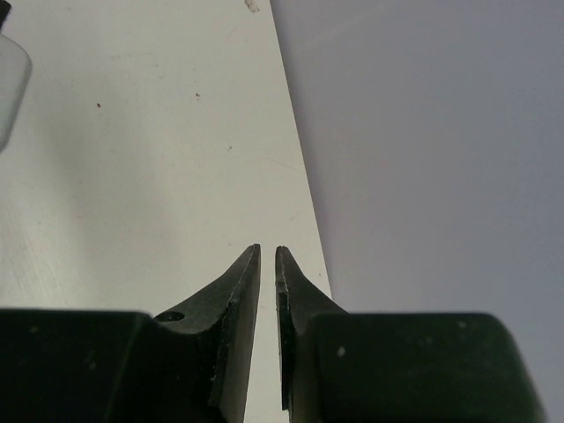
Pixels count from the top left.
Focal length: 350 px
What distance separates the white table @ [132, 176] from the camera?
The white table @ [132, 176] is at a depth of 0.437 meters.

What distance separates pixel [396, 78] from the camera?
Pixel [396, 78] is at a depth of 0.526 meters.

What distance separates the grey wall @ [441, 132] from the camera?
The grey wall @ [441, 132] is at a depth of 0.502 meters.

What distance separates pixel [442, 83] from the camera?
Pixel [442, 83] is at a depth of 0.484 meters.

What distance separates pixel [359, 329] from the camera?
Pixel [359, 329] is at a depth of 0.034 meters.

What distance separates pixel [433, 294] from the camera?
Pixel [433, 294] is at a depth of 0.570 meters.

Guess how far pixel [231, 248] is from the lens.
By my estimate, pixel [231, 248] is 0.540 meters from the camera.

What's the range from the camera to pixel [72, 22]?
The depth at pixel [72, 22] is 0.397 meters.

